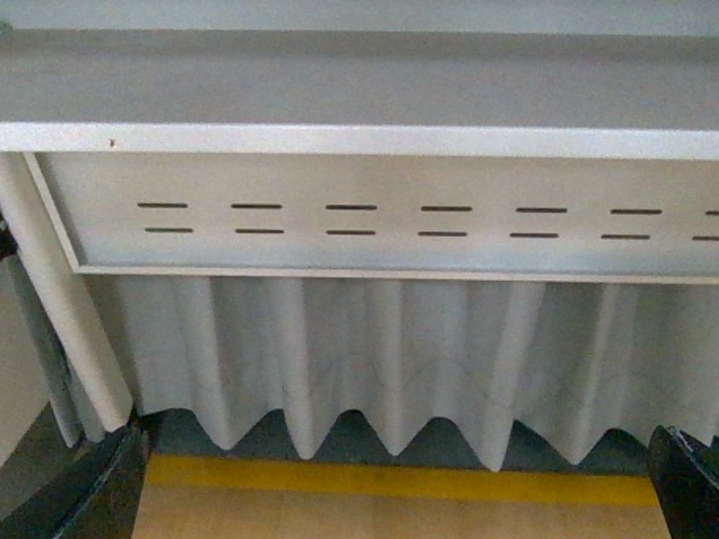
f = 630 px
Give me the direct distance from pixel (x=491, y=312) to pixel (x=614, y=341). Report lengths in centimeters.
16.5 cm
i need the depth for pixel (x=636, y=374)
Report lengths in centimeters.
77.8 cm
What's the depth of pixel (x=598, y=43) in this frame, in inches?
23.3 in
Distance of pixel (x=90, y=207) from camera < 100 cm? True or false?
true
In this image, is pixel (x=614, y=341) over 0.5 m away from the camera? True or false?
true
